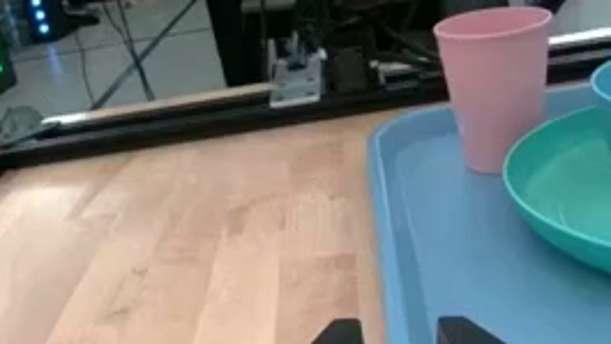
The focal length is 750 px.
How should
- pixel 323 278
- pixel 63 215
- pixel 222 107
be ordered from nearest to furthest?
1. pixel 323 278
2. pixel 63 215
3. pixel 222 107

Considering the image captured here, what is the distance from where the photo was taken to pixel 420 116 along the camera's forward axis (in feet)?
2.07

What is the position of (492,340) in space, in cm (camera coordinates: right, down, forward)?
(2.4, 2.2, 9.5)

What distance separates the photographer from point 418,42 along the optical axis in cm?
79.6

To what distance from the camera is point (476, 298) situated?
0.40m

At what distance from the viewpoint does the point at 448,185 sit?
1.788 ft

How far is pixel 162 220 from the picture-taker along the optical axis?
0.59m

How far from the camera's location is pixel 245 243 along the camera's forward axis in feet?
1.73

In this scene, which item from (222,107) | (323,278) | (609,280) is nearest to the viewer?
(609,280)

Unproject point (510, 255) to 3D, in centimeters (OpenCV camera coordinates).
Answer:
(12.3, 5.0, 44.2)

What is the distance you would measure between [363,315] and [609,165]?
0.21 meters

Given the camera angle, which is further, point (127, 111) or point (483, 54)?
point (127, 111)

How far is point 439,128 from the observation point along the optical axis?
0.64m

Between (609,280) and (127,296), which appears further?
(127,296)

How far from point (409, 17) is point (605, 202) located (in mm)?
519

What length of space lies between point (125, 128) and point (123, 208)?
7.10 inches

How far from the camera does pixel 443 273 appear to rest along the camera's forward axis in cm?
43.5

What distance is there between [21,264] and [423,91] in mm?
395

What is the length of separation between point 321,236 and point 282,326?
0.346 feet

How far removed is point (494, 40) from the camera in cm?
51.2

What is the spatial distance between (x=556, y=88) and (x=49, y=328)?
516 millimetres

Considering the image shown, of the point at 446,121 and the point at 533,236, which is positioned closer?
the point at 533,236

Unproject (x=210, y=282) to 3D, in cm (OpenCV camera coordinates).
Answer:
(-6.1, 7.2, 48.1)
